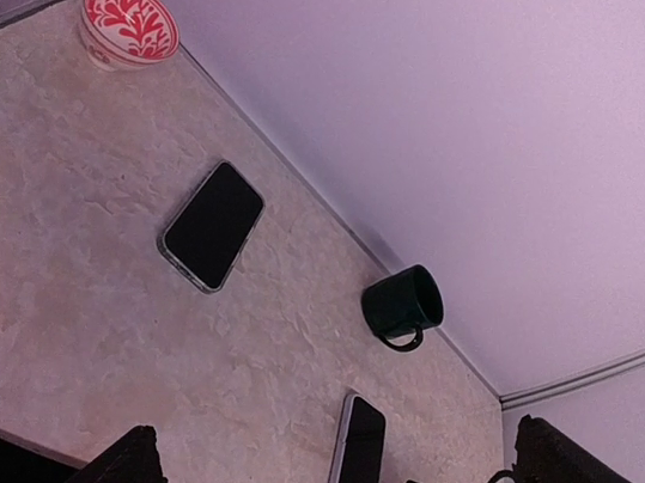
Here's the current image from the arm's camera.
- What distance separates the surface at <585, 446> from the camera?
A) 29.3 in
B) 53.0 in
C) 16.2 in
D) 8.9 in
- A)
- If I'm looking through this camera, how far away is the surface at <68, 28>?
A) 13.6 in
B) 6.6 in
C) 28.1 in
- A)
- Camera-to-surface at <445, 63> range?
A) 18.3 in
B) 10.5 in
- A)
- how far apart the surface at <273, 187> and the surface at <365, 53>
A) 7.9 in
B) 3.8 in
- A)
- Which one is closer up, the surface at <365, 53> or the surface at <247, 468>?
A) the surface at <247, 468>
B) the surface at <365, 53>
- A)
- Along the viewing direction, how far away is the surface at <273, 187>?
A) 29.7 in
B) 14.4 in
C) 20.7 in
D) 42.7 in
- C)
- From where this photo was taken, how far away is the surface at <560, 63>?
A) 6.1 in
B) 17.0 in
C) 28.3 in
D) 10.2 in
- B)
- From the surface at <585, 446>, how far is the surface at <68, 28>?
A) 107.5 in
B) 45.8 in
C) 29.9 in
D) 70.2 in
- B)
